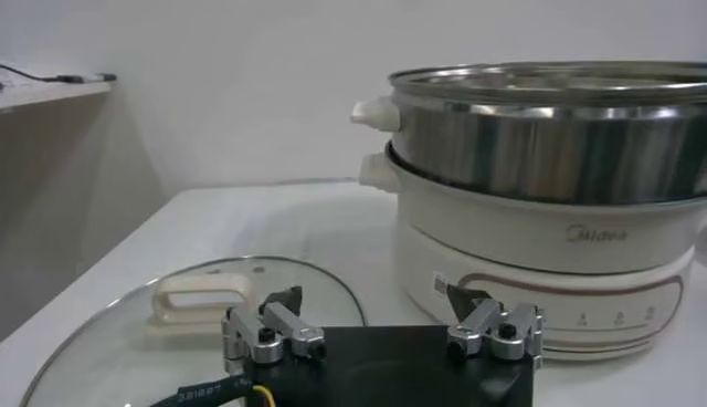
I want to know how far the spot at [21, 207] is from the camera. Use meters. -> 0.773 m.
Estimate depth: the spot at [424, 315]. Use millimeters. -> Maybe 366 mm.
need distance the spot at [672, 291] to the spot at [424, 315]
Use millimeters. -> Around 200 mm.
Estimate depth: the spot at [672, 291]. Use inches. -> It's roughly 10.7 in from the lens.
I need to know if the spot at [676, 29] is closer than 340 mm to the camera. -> nope
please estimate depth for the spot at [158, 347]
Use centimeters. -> Roughly 33.6 cm.
